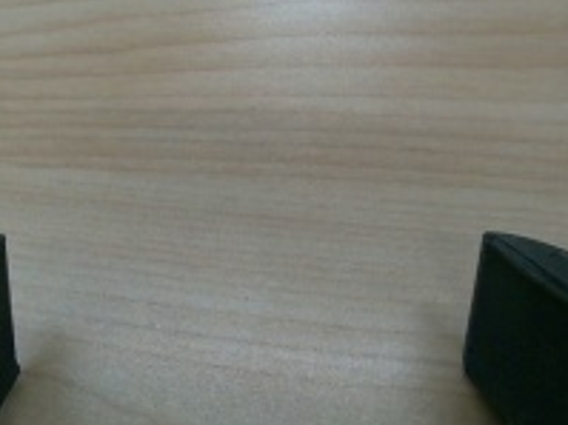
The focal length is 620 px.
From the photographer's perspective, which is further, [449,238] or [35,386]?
[449,238]

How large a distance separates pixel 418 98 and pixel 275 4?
4.1 centimetres

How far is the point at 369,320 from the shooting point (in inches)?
4.40

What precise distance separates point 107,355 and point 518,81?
0.342 feet

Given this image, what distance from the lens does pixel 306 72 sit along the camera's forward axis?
141mm

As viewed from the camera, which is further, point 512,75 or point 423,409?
point 512,75

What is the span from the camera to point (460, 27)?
0.497 feet

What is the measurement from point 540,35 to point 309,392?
10.0 cm

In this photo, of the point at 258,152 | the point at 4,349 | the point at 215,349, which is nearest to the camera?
the point at 4,349

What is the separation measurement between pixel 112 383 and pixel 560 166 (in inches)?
3.79

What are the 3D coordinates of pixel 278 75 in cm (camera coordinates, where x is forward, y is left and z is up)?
(14.0, 0.2, 3.0)

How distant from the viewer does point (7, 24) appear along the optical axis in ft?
0.465

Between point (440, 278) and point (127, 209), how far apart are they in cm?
6.0

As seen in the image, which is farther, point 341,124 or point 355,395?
point 341,124

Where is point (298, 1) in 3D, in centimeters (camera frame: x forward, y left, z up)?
(15.3, -0.3, 5.1)

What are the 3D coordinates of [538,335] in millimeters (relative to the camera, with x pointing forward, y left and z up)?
(83, -31, -15)

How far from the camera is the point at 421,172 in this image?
129mm

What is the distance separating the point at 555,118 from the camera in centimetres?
13.9

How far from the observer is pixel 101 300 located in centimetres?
10.8

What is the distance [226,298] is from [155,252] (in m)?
0.016

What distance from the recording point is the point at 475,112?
138 millimetres

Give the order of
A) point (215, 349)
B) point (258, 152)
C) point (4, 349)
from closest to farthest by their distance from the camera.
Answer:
point (4, 349) < point (215, 349) < point (258, 152)

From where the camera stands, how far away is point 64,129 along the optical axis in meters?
0.127
